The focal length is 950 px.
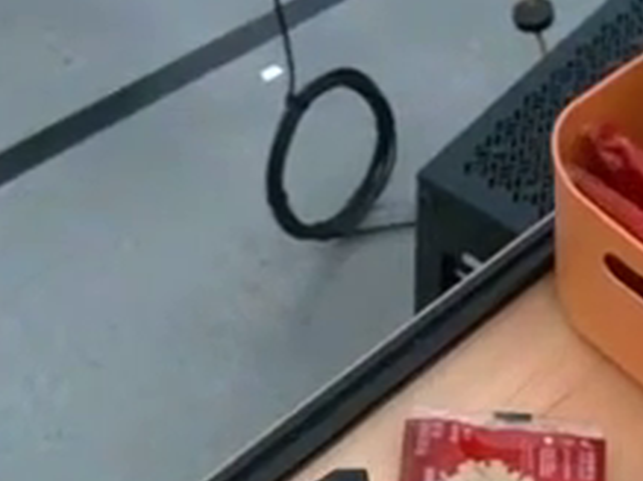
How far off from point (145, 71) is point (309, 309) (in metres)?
0.650

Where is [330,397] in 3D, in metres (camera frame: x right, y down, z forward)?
(0.005, 0.080, 0.487)

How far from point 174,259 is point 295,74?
0.485 metres

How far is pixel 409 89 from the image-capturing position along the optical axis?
185.7 cm

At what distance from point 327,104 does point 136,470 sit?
75.4 cm

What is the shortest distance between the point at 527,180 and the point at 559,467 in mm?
538

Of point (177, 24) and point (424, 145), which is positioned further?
point (177, 24)

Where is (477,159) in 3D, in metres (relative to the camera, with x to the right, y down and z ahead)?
(0.161, -0.083, 0.977)

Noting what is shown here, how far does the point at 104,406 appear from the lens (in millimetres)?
1480

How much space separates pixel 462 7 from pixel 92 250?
899 millimetres

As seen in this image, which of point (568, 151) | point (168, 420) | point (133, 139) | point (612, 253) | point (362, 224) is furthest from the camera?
point (133, 139)

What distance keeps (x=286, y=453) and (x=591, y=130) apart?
0.223m

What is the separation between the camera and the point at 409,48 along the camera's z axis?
76.01 inches

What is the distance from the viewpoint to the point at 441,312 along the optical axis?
1.696 feet

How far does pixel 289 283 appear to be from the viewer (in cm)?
159.0

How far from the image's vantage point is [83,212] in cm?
171.9

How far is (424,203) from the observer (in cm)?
100.4

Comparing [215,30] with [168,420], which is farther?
[215,30]

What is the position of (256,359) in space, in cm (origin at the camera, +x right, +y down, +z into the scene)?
(-9.5, 18.6, 150.7)

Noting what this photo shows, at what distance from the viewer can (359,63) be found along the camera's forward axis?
1.912m

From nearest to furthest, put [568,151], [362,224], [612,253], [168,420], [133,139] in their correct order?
[612,253] → [568,151] → [168,420] → [362,224] → [133,139]

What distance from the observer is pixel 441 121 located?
70.81 inches

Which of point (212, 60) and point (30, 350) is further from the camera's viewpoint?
point (212, 60)
